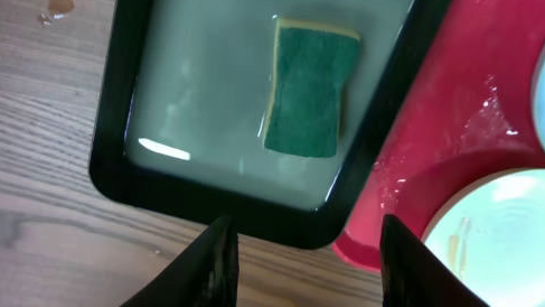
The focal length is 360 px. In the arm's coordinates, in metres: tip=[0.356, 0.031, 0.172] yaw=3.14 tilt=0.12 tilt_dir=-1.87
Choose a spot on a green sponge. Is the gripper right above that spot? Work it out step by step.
Green sponge: at (315, 47)
Spot straight below the gripper: (299, 79)
Error right in the picture: about 0.010 m
Error up in the picture: about 0.022 m
Picture right, in the arm's axes = (cos(yaw), sin(yaw)) = (cos(3.14), sin(3.14)) = (-1.000, 0.002)
Picture up, in the arm's axes = (-sin(yaw), cos(yaw)) = (-0.002, -1.000)
Move = error right * picture right + error up * picture up = 0.010 * (-1.000, 0.002) + 0.022 * (-0.002, -1.000) = (-0.010, -0.022) m
Goal = tip + move = (0.356, 0.031) + (-0.010, -0.022) = (0.346, 0.009) m
Distance to move = sqrt((-0.010)^2 + (-0.022)^2) = 0.024 m
Lined up (within 0.02 m)? 0.024 >= 0.02, so no
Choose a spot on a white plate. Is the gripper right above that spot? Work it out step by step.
White plate: at (526, 233)
Spot straight below the gripper: (299, 79)
Error right in the picture: about 0.202 m
Error up in the picture: about -0.148 m
Picture right, in the arm's axes = (cos(yaw), sin(yaw)) = (cos(3.14), sin(3.14)) = (-1.000, 0.002)
Picture up, in the arm's axes = (-sin(yaw), cos(yaw)) = (-0.002, -1.000)
Move = error right * picture right + error up * picture up = 0.202 * (-1.000, 0.002) + (-0.148) * (-0.002, -1.000) = (-0.202, 0.148) m
Goal = tip + move = (0.356, 0.031) + (-0.202, 0.148) = (0.154, 0.179) m
Distance to move = sqrt((-0.202)^2 + 0.148^2) = 0.250 m
Lined up (within 0.02 m)? 0.250 >= 0.02, so no
